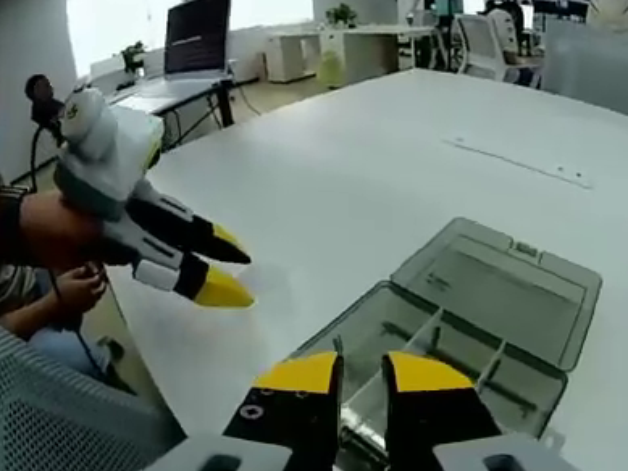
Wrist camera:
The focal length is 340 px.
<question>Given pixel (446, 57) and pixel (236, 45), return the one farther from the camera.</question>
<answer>pixel (236, 45)</answer>
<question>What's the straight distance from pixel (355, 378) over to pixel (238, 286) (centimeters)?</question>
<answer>11</answer>
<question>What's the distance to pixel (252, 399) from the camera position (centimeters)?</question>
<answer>8</answer>
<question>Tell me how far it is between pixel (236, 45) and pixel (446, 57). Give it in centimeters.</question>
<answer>291</answer>
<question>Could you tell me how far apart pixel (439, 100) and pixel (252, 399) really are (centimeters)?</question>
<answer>88</answer>
